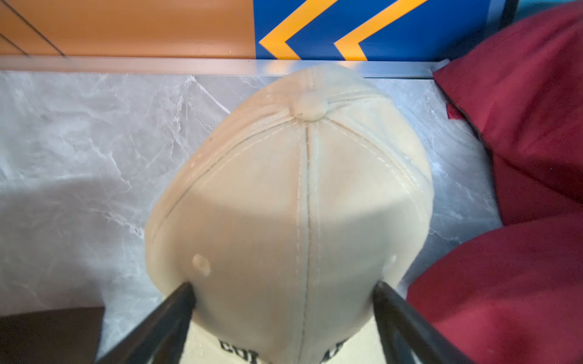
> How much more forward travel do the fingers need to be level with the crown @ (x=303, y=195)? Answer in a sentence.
The approach depth from the fingertips to the crown @ (x=303, y=195) is about 0.6 centimeters.
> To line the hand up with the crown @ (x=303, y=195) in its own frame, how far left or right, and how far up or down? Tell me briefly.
You'd move 0.7 centimeters to the right and 4.7 centimeters up.
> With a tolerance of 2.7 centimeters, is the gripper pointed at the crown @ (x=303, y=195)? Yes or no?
no
